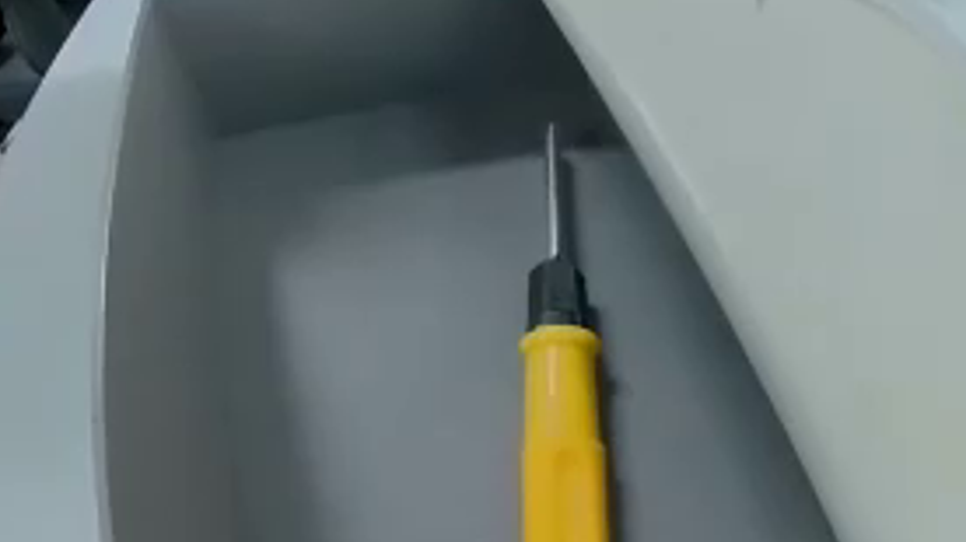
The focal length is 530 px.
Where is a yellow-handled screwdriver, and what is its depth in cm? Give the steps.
Location: (565, 463)
Endpoints: (523, 450), (607, 448)
Apparent size = √((607 − 523)² + (450 − 448)²) = 84 px
Actual size ≈ 2.0 cm
Depth = focal length × actual size / apparent size = 530 × 2.0 / 84 = 12.6 cm
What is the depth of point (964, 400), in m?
0.085
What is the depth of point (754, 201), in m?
0.096
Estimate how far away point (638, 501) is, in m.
0.125
